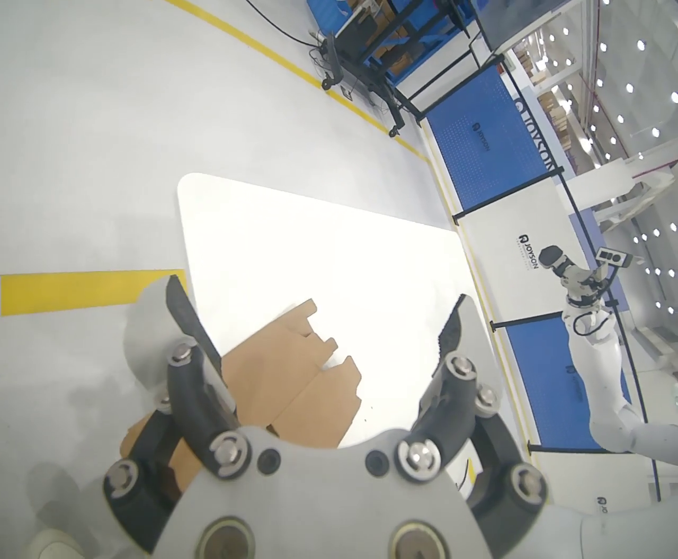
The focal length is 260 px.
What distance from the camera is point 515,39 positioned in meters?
2.35

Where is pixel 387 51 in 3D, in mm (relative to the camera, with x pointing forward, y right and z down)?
(2340, 617, -2266)

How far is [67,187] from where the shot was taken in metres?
0.67

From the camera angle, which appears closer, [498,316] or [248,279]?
[248,279]

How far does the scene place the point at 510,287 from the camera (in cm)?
290.0

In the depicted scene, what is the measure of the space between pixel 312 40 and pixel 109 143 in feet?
7.00

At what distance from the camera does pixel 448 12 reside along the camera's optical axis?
1.74m

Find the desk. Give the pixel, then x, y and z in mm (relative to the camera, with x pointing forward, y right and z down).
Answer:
(318,249), at (384, -9, -52)

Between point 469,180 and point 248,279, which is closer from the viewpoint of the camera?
point 248,279

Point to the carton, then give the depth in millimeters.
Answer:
[297,370], 284 millimeters

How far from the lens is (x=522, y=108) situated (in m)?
2.73

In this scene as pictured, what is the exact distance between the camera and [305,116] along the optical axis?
161.2 cm

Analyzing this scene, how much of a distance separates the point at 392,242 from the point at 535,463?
3.98 m

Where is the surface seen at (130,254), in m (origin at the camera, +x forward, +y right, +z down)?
(0.738, -0.580, -0.089)

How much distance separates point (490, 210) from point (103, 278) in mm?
3610

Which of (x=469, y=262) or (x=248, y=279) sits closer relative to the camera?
(x=248, y=279)

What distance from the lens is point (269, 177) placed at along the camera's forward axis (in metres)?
1.24

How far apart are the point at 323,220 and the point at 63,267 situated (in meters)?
0.71

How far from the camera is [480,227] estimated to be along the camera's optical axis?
3095 millimetres
